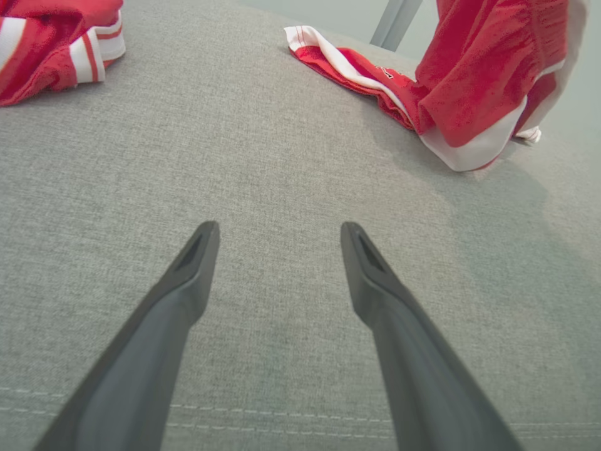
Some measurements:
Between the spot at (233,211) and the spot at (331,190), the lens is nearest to the spot at (233,211).
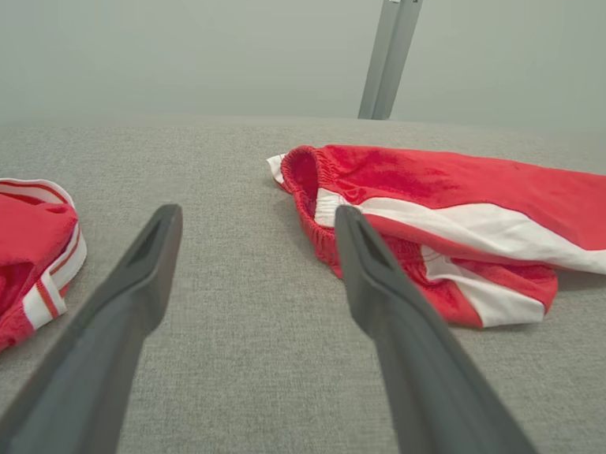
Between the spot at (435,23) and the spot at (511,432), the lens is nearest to the spot at (511,432).
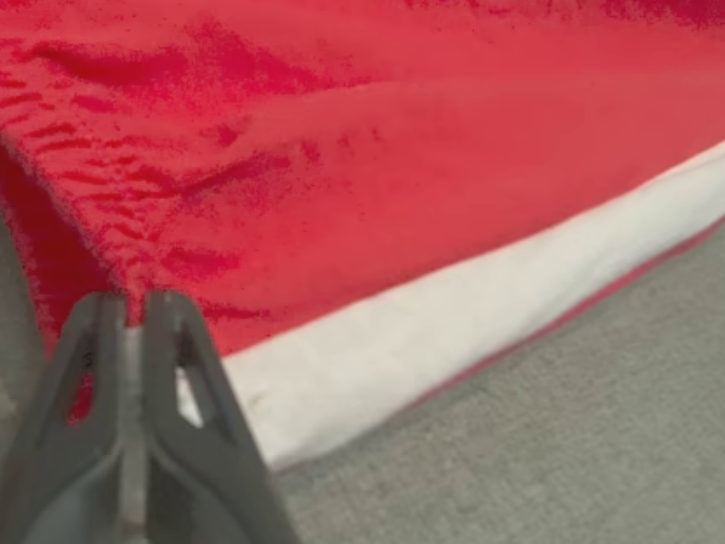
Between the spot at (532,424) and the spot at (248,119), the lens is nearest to the spot at (248,119).
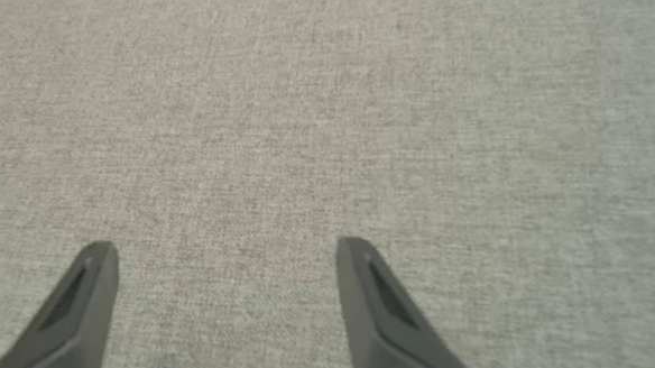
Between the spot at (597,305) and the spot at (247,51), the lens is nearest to the spot at (597,305).
